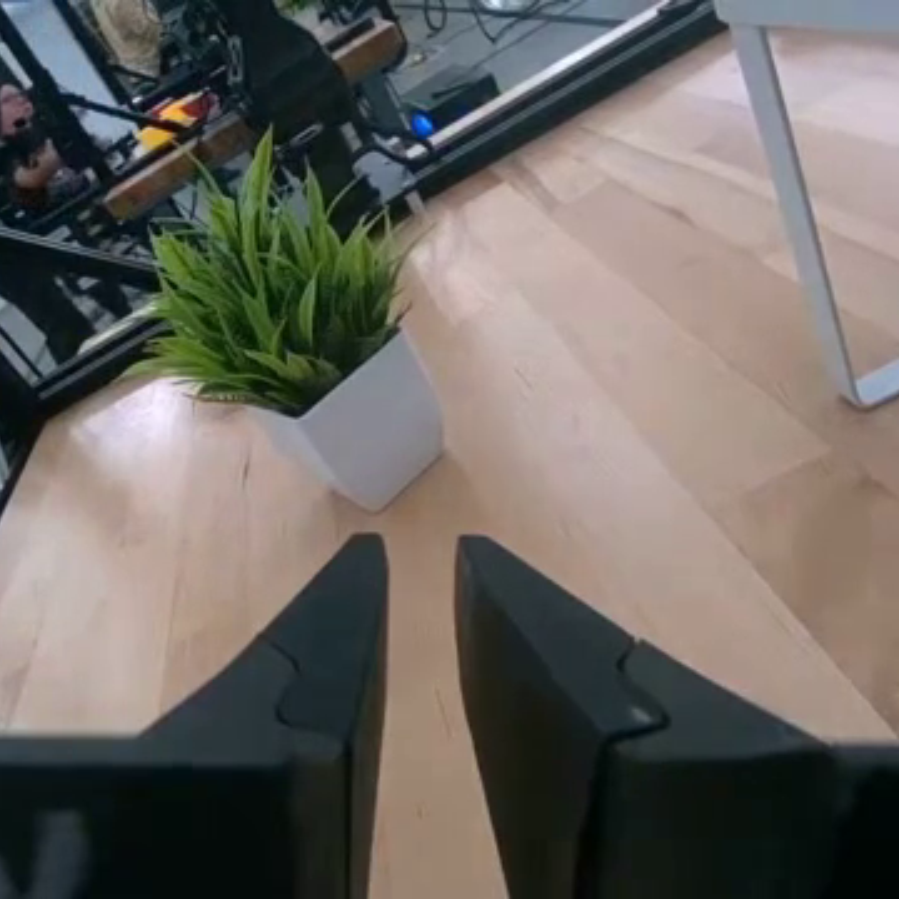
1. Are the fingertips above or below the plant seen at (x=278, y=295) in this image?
below
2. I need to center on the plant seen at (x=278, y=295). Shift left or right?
left
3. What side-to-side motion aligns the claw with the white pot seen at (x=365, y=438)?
left: 0.4 centimeters
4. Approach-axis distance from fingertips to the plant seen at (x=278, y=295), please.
26.6 centimeters
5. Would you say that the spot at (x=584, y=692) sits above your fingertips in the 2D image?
no
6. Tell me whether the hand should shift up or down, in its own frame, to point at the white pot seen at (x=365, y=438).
down
